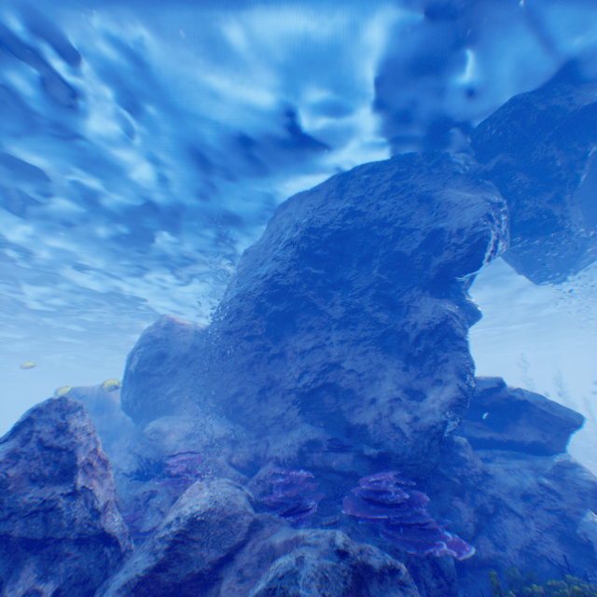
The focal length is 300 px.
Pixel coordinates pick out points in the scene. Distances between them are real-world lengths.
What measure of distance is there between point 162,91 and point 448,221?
8912 millimetres

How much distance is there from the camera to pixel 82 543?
4859mm

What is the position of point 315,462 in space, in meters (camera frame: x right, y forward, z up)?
(0.46, 7.92, -4.34)

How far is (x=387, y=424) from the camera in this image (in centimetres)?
773

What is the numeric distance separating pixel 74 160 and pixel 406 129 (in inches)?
426

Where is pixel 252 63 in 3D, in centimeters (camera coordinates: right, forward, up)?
(-115, 746, 586)

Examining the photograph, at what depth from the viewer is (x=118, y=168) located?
10.2 meters

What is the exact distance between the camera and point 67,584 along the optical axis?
464 centimetres

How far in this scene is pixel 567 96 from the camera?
27.7 feet

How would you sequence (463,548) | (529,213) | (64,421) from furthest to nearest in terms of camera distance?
(529,213) → (64,421) → (463,548)

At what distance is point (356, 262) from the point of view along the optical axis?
1044 cm

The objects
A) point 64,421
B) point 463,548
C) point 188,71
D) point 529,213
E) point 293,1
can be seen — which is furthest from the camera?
point 529,213

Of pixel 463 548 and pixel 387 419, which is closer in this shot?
pixel 463 548

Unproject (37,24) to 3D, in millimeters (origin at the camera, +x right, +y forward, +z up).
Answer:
(-5664, 6484, 5947)

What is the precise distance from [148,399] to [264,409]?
4.34 m

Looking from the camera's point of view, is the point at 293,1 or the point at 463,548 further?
the point at 293,1

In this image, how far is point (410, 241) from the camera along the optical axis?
32.4 feet

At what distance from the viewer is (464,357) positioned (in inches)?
325

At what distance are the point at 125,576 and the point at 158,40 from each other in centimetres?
1042

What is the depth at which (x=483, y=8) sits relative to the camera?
6707 mm

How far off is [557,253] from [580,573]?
10.9 metres

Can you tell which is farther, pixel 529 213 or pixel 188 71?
pixel 529 213

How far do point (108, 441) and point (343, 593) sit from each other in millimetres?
12261
